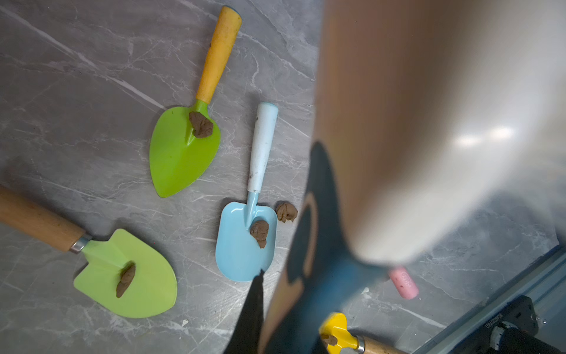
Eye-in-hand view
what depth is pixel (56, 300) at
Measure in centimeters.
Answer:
It's about 20.2 centimeters away.
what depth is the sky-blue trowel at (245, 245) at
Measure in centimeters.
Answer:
It's about 24.5 centimeters away.
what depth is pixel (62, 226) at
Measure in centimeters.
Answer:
It's about 19.0 centimeters away.
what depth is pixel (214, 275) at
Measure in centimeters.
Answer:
It's about 24.2 centimeters away.
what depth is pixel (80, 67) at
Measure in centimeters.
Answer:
It's about 21.5 centimeters away.
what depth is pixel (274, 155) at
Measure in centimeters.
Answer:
It's about 26.7 centimeters away.
